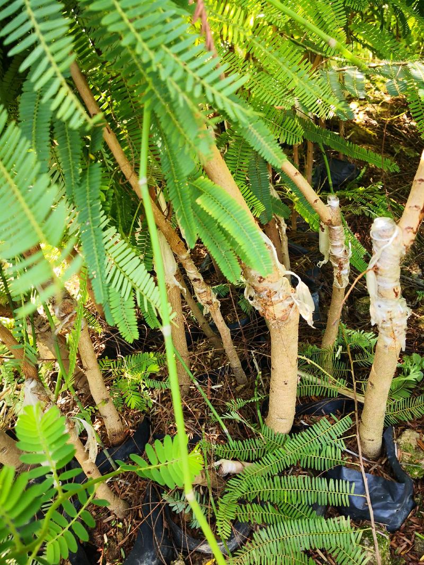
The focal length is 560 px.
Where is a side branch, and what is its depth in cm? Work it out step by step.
Position in the image: (307, 192)
Opposite edges: (284, 161), (330, 222)
Size in pixels = sqrt((330 - 284)^2 + (222 - 161)^2) = 76 px
Physical size: about 6.8 cm
Distance from the camera = focal length * physical size / size in pixels = 560 * 6.8 / 76 = 50.1 cm
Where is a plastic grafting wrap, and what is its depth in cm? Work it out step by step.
Position in the image: (387, 283)
Opposite edges: (383, 217), (392, 346)
Size in pixels = sqrt((392 - 383)^2 + (346 - 217)^2) = 129 px
Physical size: about 10.6 cm
Distance from the camera = focal length * physical size / size in pixels = 560 * 10.6 / 129 = 46.0 cm
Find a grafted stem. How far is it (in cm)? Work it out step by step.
Position in the image: (166, 230)
Opposite edges: (70, 65), (245, 381)
Size in pixels = sqrt((245 - 70)^2 + (381 - 65)^2) = 361 px
Physical size: about 34.2 cm
Distance from the camera = focal length * physical size / size in pixels = 560 * 34.2 / 361 = 53.1 cm
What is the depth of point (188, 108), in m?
0.322
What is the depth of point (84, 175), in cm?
39.2
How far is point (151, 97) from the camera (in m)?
0.333
